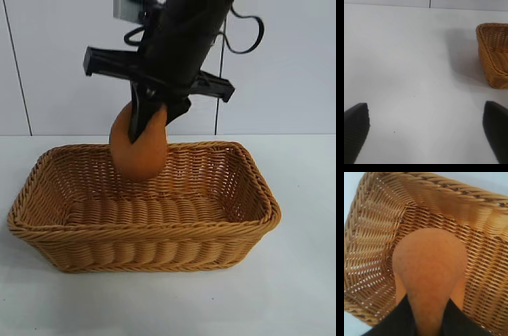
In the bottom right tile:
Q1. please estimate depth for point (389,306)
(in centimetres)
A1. Point (389,306) sits about 23.0 centimetres away.

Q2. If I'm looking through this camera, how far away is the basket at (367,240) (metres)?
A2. Maybe 0.238 metres.

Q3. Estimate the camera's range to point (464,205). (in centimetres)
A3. About 19.4 centimetres.

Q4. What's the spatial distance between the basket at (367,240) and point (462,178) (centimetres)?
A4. 16.6 centimetres

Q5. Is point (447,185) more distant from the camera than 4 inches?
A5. Yes

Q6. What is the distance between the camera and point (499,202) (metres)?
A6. 0.167 metres or so.

